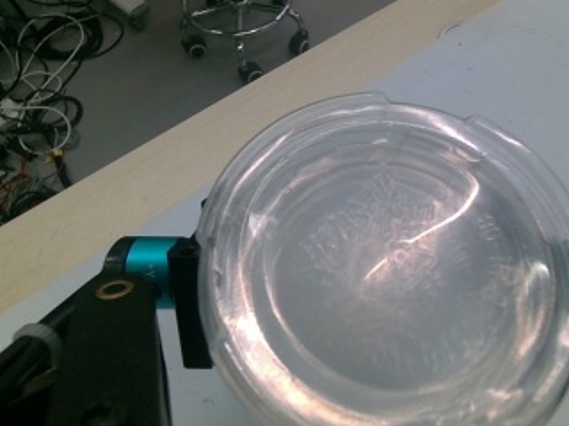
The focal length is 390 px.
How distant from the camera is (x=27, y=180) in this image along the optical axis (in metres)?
1.068

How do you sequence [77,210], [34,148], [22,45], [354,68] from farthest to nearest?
1. [22,45]
2. [34,148]
3. [354,68]
4. [77,210]

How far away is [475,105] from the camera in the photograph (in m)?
0.281

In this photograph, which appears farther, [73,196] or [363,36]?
[363,36]

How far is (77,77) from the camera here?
1229 mm

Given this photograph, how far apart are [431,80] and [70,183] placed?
1028 mm

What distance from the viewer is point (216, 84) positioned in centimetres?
118.9

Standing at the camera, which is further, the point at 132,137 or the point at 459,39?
the point at 132,137

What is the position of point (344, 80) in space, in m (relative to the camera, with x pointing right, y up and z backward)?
(0.052, 0.113, -0.327)

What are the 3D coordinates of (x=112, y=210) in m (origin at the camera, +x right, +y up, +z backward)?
(-0.121, 0.002, -0.286)

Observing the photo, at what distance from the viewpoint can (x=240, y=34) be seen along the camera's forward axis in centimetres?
109.5

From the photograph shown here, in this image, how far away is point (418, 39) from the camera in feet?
1.120

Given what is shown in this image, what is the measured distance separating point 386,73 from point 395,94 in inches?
0.89

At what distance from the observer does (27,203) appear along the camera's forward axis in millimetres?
1033

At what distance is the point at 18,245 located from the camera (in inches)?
11.16

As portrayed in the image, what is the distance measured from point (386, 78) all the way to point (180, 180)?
0.582 feet

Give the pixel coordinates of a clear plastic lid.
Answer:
(399,267)

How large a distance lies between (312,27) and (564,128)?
1.111 m
